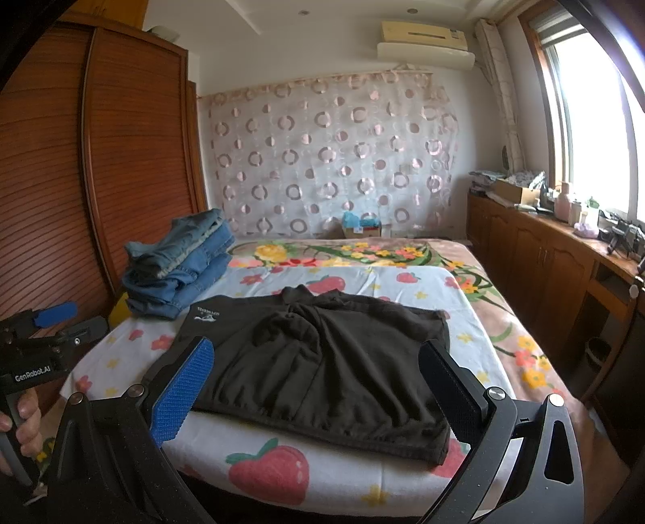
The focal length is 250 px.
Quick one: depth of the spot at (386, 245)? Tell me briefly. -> Approximately 147 cm.
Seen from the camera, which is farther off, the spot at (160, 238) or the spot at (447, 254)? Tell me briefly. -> The spot at (447, 254) is the farther one.
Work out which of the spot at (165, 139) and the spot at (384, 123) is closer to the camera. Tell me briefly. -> The spot at (165, 139), by the look of it.
